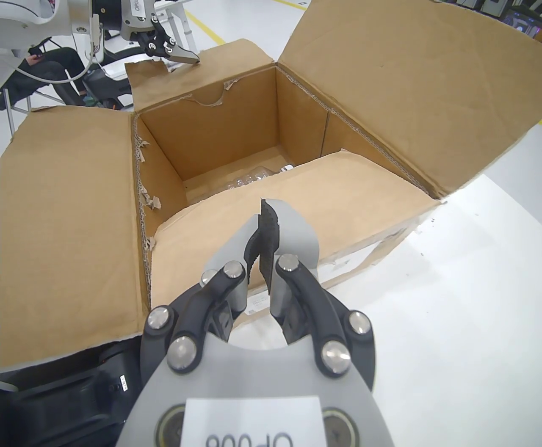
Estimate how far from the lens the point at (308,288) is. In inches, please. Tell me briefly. Maybe 2.8 in.
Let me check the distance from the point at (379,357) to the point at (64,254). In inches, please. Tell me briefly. roughly 13.0 in
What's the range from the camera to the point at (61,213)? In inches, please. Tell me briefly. Looks like 6.2 in.
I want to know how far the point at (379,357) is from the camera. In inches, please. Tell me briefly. Maybe 9.2 in.
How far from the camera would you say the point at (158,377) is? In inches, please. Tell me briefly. The camera is 2.1 in from the point at (158,377).
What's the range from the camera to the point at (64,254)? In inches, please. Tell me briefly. I'd say 5.6 in.
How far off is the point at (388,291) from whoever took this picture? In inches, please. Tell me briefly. Approximately 10.5 in.
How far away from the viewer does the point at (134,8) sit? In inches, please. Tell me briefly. About 9.8 in from the camera.
